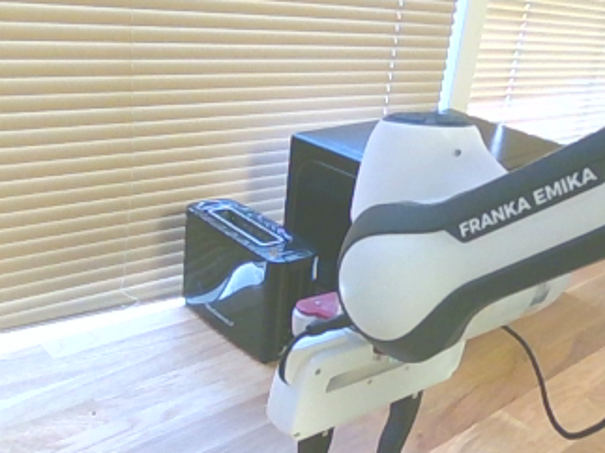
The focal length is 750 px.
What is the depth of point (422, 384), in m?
0.68
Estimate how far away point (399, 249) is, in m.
0.44
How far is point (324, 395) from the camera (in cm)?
58.4
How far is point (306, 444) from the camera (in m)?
0.63
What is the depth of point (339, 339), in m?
0.59
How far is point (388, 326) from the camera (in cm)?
44.7
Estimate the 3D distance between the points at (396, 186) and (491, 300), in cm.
15.3
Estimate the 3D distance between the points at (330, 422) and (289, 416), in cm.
4.4
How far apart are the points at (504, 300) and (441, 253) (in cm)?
7.2
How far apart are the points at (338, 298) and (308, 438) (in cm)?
12.4
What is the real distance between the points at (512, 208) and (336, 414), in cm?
27.7
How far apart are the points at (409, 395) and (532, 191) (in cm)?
33.7
